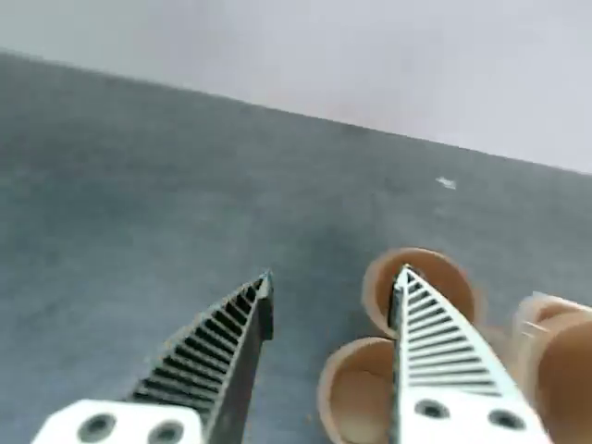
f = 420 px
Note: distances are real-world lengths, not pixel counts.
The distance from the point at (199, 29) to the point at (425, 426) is 388 mm.
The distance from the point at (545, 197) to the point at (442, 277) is 193 mm.
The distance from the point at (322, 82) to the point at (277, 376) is 270 mm.
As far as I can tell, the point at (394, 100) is 408 mm from the camera.
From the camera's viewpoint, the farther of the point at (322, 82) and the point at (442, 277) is the point at (322, 82).
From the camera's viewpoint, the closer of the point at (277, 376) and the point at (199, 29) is the point at (277, 376).
